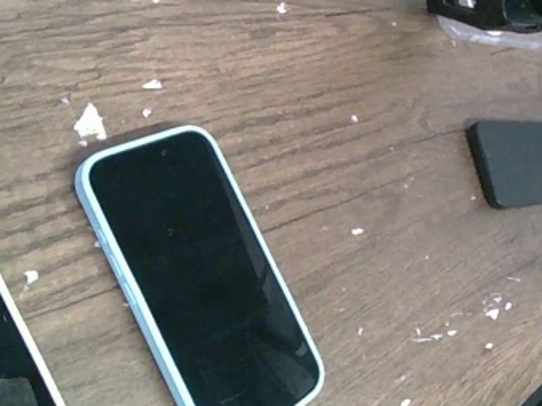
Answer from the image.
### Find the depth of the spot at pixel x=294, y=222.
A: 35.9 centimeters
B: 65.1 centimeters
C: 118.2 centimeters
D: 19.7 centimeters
A

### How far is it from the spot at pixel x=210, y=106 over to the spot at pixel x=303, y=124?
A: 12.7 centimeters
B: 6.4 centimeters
B

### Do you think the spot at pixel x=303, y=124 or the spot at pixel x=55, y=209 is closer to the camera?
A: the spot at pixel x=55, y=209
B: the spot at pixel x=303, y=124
A

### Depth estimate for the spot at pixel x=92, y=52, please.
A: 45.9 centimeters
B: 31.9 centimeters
B

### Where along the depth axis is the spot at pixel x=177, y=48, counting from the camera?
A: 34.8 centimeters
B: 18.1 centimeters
A

